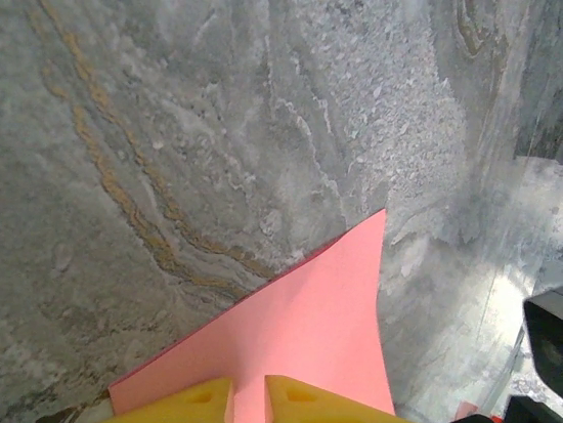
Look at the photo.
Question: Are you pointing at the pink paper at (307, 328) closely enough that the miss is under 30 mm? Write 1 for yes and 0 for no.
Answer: 1

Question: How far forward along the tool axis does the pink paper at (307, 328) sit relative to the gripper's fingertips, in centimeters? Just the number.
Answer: 2.4

